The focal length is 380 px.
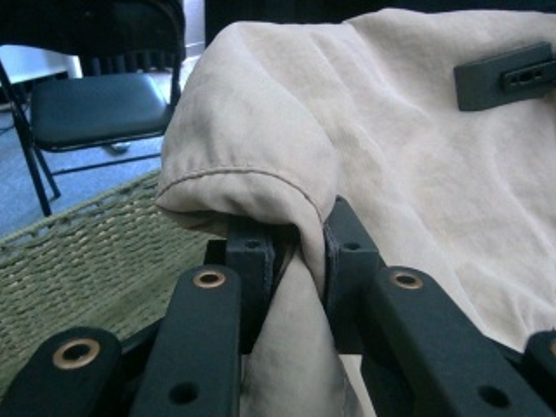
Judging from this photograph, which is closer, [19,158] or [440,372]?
[440,372]

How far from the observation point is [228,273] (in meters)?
0.076

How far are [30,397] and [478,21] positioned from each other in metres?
0.225

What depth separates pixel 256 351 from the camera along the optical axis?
76 mm

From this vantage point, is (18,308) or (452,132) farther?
(18,308)

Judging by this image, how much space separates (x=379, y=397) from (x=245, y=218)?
0.047 m

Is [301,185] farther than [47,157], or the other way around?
[47,157]

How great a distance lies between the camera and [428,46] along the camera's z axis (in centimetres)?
18.9

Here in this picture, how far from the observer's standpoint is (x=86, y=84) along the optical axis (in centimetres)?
112.4

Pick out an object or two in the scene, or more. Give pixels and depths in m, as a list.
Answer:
- basket (56, 268): 0.307 m
- fabric (403, 164): 0.171 m

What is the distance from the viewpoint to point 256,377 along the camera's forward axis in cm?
7.4

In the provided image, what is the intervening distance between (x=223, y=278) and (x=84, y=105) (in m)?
1.134

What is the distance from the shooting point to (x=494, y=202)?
181 mm

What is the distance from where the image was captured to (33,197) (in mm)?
1360

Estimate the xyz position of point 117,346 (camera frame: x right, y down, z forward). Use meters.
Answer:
(-0.026, 0.022, 0.059)

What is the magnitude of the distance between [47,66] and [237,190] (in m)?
1.991

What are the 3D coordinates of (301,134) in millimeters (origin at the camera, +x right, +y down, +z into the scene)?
(6, -18, 95)

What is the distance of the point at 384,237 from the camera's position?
13.2 cm
